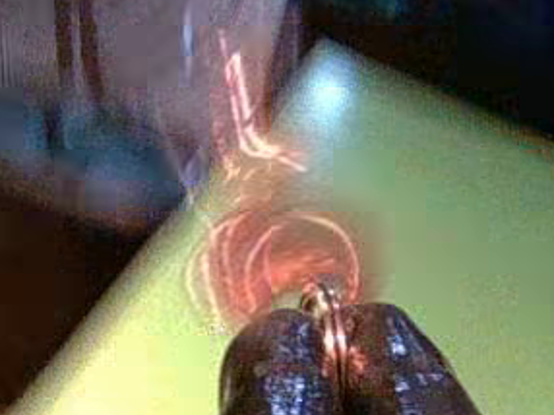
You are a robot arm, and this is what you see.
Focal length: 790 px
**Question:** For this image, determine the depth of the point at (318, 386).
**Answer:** ~3.0 in.

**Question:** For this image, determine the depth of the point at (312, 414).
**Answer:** ~2.8 in.

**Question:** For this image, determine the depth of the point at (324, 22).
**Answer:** ~41.0 in.

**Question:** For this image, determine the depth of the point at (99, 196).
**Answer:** ~34.3 in.

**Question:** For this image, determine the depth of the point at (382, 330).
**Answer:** ~3.4 in.

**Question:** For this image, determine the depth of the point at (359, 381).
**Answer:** ~3.1 in.

